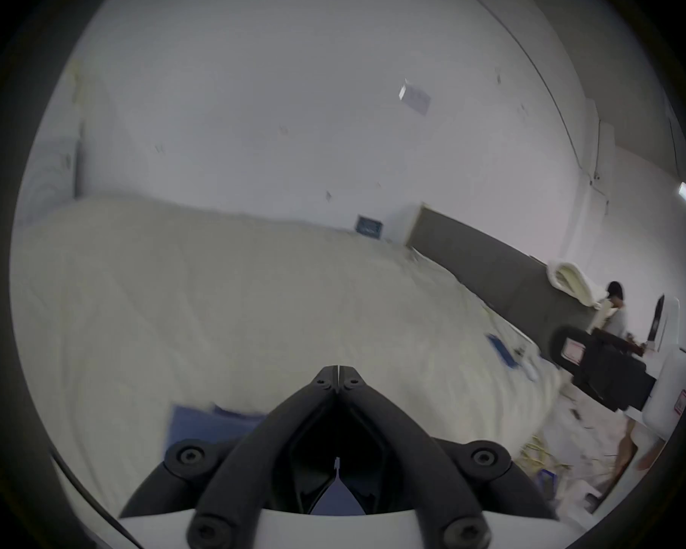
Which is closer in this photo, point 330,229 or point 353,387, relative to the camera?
point 353,387

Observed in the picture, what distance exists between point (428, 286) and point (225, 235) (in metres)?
0.790

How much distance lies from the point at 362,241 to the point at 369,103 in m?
0.800

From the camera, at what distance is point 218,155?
85.2 cm

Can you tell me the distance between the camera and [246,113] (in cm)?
79.6

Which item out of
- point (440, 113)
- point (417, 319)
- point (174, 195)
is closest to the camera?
point (417, 319)

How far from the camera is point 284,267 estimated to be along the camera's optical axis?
601 millimetres

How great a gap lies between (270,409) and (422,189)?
1465 mm

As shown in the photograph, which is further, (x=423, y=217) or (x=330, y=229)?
(x=423, y=217)

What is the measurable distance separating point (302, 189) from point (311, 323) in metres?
0.887

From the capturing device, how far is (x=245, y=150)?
893 mm

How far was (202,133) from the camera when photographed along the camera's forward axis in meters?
0.765

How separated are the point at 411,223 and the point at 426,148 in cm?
52.0

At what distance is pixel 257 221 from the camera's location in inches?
36.08

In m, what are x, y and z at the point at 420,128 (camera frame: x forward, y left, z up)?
(1.099, -0.499, 0.926)

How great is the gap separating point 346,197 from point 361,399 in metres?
1.226

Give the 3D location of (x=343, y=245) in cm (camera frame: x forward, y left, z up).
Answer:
(96.3, -0.4, 13.3)

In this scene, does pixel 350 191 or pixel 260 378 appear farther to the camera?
pixel 350 191

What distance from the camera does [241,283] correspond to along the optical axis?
46.2cm

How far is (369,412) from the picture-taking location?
2.69 inches

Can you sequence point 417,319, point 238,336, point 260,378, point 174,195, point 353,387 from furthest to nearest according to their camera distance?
point 174,195, point 417,319, point 238,336, point 260,378, point 353,387

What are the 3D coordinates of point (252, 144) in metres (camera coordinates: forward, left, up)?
(0.890, 0.454, 0.657)

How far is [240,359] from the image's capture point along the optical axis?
0.292 m
